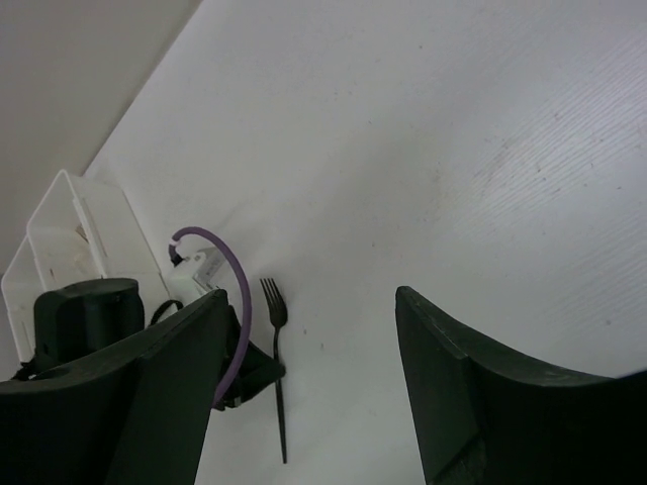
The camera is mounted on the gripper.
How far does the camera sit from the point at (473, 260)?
About 35.9 centimetres.
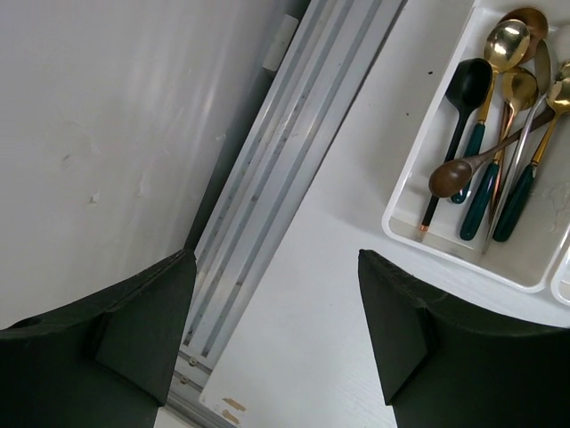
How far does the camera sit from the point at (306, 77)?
About 42.1 centimetres.
